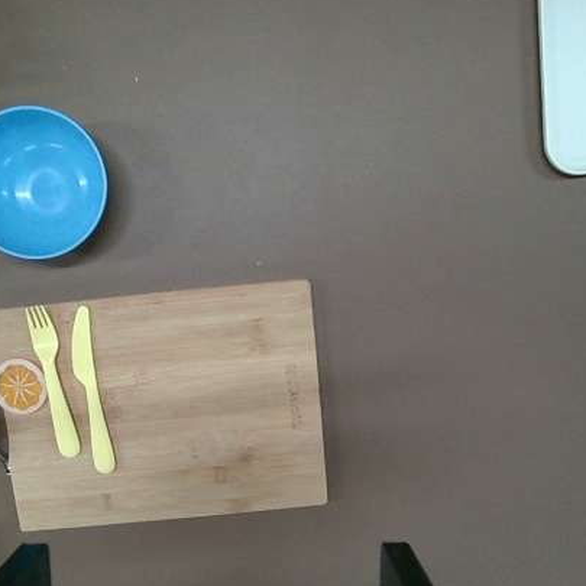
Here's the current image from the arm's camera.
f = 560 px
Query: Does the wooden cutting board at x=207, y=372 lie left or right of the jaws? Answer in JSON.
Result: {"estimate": "left"}
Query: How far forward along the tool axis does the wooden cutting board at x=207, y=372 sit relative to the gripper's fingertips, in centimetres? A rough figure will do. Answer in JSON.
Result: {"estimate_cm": 41}
